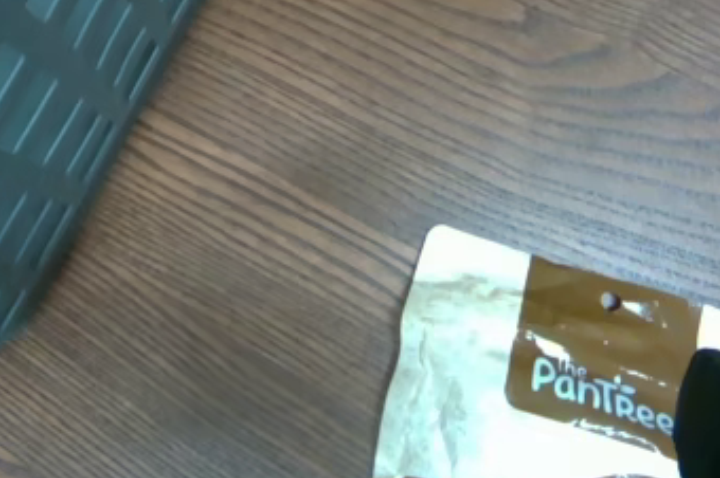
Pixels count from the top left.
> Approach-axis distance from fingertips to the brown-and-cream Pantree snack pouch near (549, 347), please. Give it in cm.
13.3 centimeters.
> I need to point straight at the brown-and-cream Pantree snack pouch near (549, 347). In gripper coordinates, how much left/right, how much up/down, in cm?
Right by 9.6 centimeters, then down by 11.4 centimeters.
